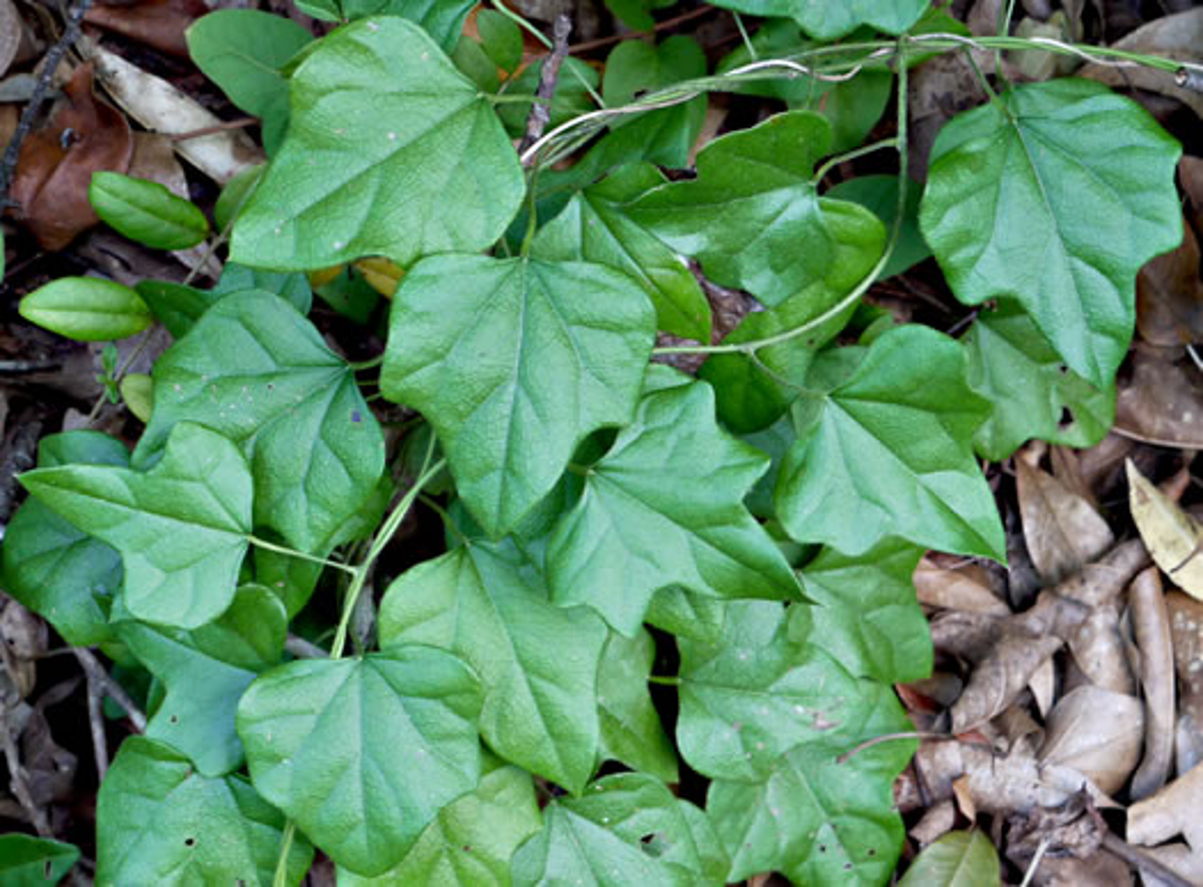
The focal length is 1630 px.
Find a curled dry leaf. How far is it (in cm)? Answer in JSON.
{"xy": [1153, 679], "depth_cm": 43.5}
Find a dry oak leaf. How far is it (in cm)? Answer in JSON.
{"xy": [69, 163], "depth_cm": 40.5}
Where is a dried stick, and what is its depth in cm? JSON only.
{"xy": [546, 83], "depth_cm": 35.0}
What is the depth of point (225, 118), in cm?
41.8
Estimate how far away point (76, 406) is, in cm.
41.6
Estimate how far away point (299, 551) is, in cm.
34.5
